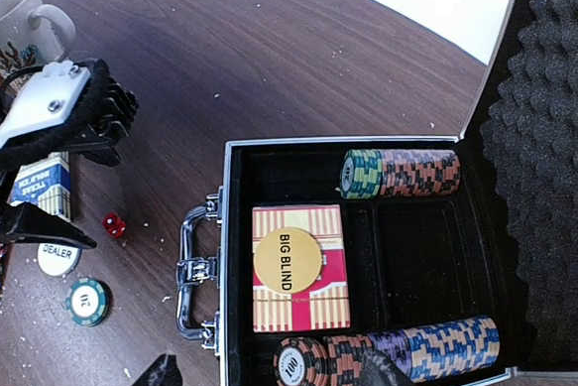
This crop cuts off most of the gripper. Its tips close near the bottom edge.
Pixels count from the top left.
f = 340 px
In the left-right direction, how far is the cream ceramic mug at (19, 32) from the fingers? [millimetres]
left 253 mm
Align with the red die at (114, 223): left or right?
left
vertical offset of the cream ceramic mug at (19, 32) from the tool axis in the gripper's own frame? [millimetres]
up 134 mm
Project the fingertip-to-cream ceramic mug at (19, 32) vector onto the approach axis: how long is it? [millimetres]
roughly 231 mm
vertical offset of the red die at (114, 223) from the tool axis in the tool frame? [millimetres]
down 44 mm
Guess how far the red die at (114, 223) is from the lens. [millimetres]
roughly 264 mm
